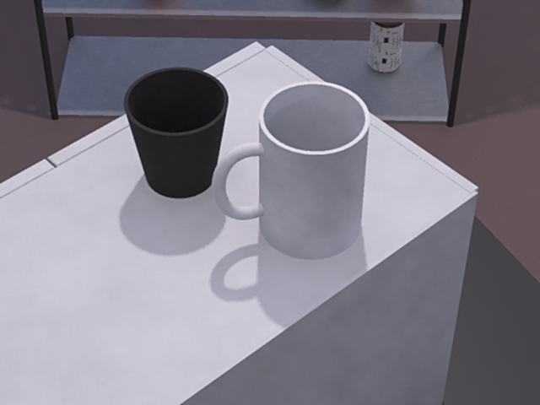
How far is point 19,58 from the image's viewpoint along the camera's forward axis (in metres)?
2.691

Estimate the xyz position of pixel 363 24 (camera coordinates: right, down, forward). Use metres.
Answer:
(0.202, -0.386, 2.781)

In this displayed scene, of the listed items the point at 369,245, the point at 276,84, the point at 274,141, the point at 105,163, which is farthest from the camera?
the point at 276,84

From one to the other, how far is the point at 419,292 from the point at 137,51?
1.765 m

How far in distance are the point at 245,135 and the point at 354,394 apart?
227 millimetres

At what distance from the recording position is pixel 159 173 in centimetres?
96.6

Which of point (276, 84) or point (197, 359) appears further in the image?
point (276, 84)

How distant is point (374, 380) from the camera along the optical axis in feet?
3.447

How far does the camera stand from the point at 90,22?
2.780 meters

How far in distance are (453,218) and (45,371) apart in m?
0.331

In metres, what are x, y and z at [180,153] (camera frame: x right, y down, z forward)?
(-0.065, -0.036, 0.941)

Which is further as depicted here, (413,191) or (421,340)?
(421,340)

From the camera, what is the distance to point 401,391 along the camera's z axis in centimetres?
110.3

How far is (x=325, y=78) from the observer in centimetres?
263.8

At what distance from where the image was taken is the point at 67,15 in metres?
2.380

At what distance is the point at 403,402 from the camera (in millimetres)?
1120

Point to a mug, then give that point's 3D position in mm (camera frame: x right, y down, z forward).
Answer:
[301, 182], at (22, -14, 888)
